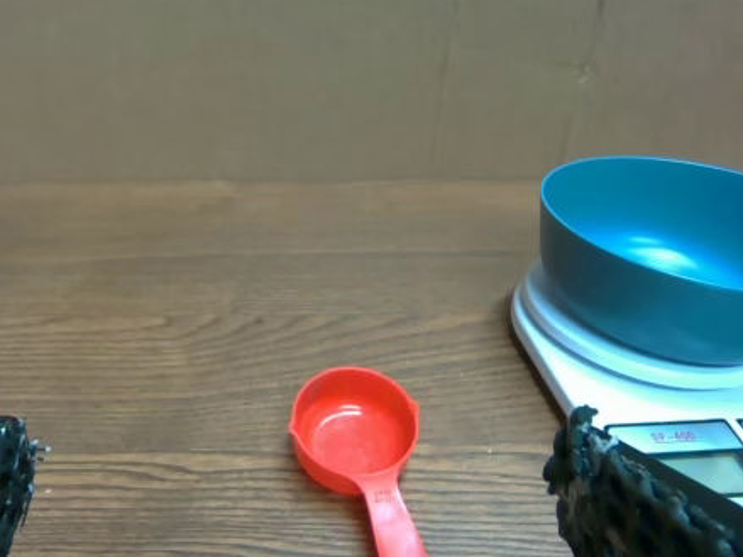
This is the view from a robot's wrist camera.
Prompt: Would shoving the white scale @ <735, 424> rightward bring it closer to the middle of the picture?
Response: no

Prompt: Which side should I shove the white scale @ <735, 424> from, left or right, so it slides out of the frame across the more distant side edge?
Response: right

